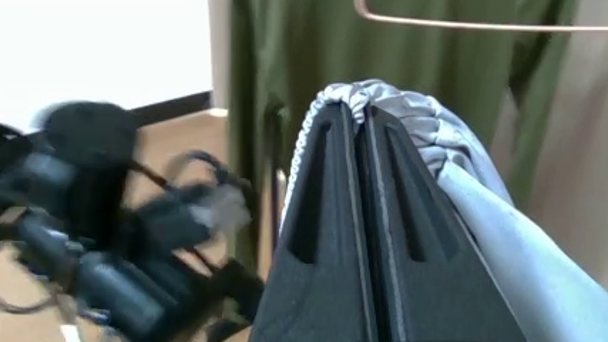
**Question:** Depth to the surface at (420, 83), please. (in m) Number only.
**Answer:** 0.608

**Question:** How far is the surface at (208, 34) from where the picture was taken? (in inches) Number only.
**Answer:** 63.0

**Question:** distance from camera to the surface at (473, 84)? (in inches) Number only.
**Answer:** 24.4

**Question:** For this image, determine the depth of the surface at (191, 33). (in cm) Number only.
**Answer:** 168.0

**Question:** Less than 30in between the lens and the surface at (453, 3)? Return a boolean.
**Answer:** True

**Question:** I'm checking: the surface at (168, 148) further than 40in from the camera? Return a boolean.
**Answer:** True

